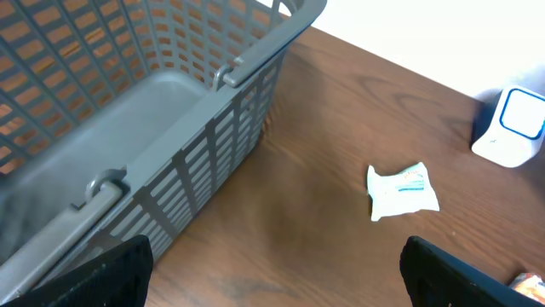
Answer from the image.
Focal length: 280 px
### Estimate the distance from the camera to the packet @ (402, 193). Report lengths in inches.
17.1 inches.

### How far left/right must the TCP travel to sit in line with the packet @ (402, 193) in inches?
Right: 7.9 inches.

